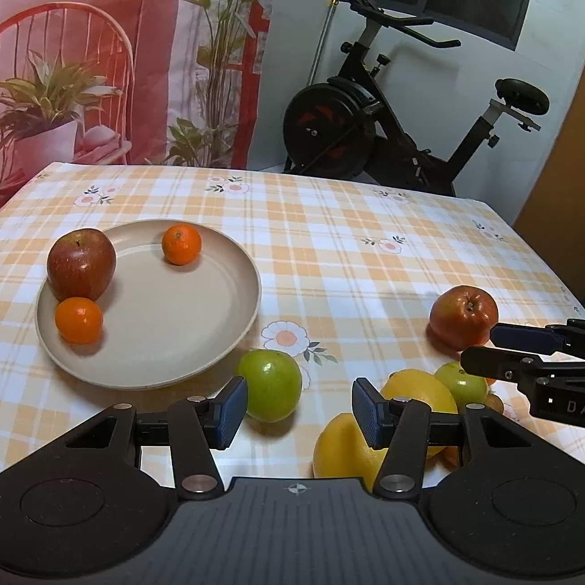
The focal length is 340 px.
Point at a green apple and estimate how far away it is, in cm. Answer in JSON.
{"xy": [271, 384], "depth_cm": 20.1}
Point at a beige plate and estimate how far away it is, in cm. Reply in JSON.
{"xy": [179, 333], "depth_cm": 25.9}
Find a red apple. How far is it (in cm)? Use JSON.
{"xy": [80, 263], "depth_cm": 22.4}
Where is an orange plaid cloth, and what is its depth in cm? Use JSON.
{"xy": [350, 251], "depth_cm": 38.9}
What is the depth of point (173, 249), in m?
0.29
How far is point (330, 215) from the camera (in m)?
0.44
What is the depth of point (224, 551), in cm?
4.2
